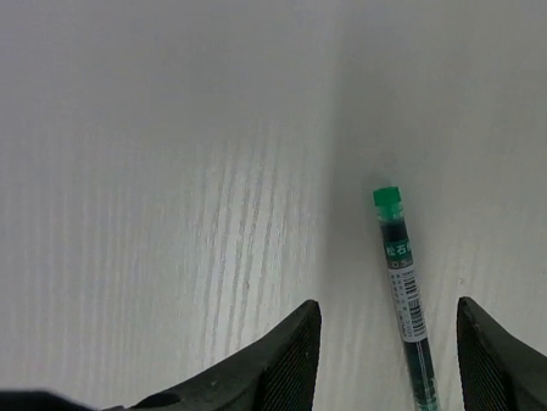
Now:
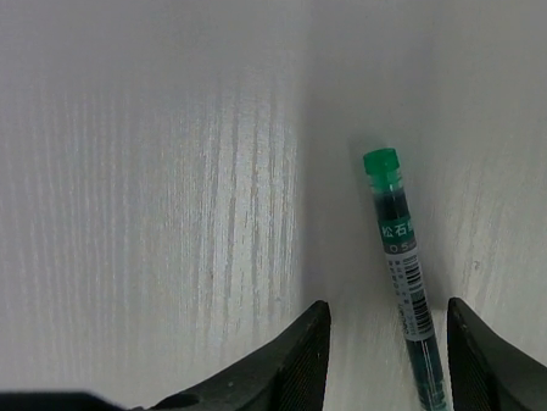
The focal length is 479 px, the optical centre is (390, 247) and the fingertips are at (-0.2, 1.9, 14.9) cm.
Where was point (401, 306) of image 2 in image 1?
[400, 312]
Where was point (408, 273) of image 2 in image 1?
[406, 285]
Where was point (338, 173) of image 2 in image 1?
[352, 205]
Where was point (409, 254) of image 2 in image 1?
[408, 269]
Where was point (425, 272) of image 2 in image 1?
[420, 284]
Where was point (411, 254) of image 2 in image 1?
[409, 269]
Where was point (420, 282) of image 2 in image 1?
[416, 292]
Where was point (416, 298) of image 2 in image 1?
[412, 305]
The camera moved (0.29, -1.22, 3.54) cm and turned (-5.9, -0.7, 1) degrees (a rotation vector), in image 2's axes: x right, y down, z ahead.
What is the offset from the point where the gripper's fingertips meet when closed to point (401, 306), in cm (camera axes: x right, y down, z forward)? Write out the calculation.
Match in image 1: (400, 312)
Lens distortion: small
With the camera's turn undone = (400, 312) rotated by (5.9, 0.7, -1) degrees = (406, 262)
Disparity in y = 262 − 306 = -44 px
Pixels from centre = 262 − 247 = 15 px
Depth = (focal length × move down − pixels from centre × move ahead) / disparity = (479 × (-1.22) − 15 × 3.54) / (-44) = (-584.38 − 53.1) / (-44) = -637.48 / (-44) = 14.5 cm
Right of the camera = (x − centre x) × depth / focal length = (401 − 390) × 14.5 / 479 = 0.3 cm
Down from the camera = (y − centre y) × depth / focal length = (306 − 247) × 14.5 / 479 = 1.8 cm
From the fingertips = (right, down, depth) − fingertips = (0.3, 1.8, 14.5) − (-0.2, 1.9, 14.9) = (0.5, -0.1, -0.4) cm
Is that point where the fingertips would close? yes
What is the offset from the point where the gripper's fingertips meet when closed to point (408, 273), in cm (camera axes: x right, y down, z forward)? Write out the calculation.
Match in image 1: (406, 285)
Lens distortion: small
With the camera's turn undone = (406, 285) rotated by (5.9, 0.7, -1) degrees = (412, 235)
Disparity in y = 235 − 273 = -38 px
Pixels from centre = 235 − 247 = -12 px
Depth = (focal length × move down − pixels from centre × move ahead) / disparity = (479 × (-1.22) − (-12) × 3.54) / (-38) = (-584.38 − (-42.48)) / (-38) = -541.9 / (-38) = 14.3 cm
Right of the camera = (x − centre x) × depth / focal length = (408 − 390) × 14.3 / 479 = 0.5 cm
Down from the camera = (y − centre y) × depth / focal length = (273 − 247) × 14.3 / 479 = 0.8 cm
From the fingertips = (right, down, depth) − fingertips = (0.5, 0.8, 14.3) − (-0.2, 1.9, 14.9) = (0.7, -1.1, -0.6) cm
Is that point where the fingertips would close? maybe
